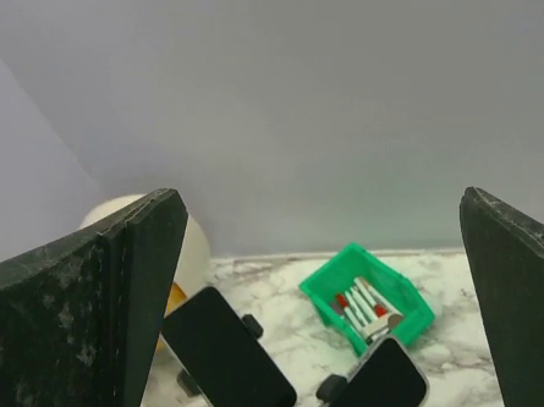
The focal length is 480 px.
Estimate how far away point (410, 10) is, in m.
0.628
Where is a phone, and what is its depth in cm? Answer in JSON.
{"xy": [237, 375], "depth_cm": 45.2}
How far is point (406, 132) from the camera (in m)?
0.739
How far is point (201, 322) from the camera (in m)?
0.465
